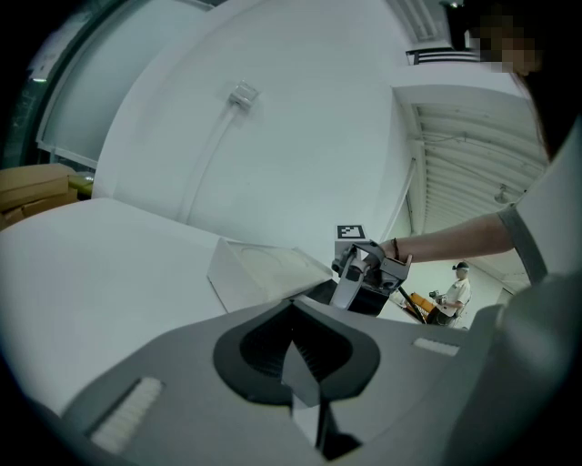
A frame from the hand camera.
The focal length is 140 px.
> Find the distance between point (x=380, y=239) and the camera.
Roughly 158.1 cm
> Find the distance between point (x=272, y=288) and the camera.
Roughly 17.8 cm
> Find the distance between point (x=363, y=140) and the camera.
Roughly 74.3 cm
